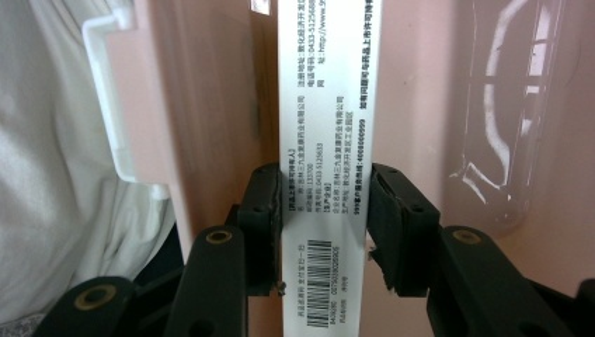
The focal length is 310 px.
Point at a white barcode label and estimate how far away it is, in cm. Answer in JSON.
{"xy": [329, 28], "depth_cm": 7.3}
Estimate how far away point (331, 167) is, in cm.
8.4
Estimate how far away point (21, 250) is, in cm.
18.7
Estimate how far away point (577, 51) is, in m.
0.16
